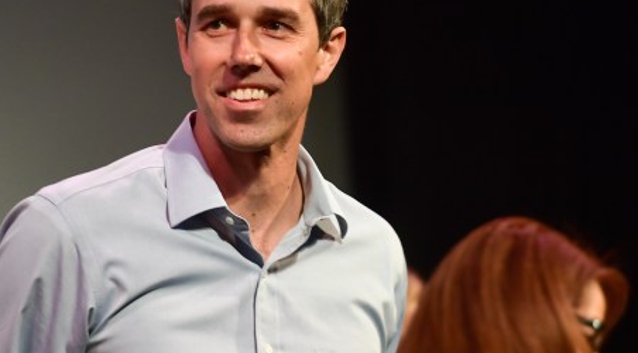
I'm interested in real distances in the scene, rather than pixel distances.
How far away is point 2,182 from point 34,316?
2.73 m

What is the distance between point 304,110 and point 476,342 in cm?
147

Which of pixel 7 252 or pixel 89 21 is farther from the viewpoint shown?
pixel 89 21

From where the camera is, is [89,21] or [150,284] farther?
[89,21]

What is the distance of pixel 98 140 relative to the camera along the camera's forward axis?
23.3 ft

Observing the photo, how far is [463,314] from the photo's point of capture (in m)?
6.07

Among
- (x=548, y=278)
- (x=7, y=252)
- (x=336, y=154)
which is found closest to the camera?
(x=7, y=252)

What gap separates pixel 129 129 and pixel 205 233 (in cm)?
281

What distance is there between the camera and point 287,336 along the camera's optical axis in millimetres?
4415

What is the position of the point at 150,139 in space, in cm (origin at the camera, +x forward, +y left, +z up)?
(726, 43, 10)

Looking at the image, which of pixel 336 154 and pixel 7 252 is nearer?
pixel 7 252

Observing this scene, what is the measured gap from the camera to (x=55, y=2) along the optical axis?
7020 mm

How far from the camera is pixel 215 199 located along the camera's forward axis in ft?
14.3

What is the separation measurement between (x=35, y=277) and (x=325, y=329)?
23.2 inches

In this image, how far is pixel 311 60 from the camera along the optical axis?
4.62 meters

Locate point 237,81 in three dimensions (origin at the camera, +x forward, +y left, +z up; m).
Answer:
(4.41, 0.13, 0.15)

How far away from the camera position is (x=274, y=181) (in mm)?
4599

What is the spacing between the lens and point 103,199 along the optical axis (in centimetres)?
432

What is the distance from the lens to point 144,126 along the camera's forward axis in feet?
23.7

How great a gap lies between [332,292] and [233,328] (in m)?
0.32

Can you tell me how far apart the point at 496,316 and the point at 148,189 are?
5.66 ft

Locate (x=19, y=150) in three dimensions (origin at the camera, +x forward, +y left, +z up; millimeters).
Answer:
(6885, 732, 64)

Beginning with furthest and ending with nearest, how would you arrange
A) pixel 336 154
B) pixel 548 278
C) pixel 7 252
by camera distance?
pixel 336 154
pixel 548 278
pixel 7 252
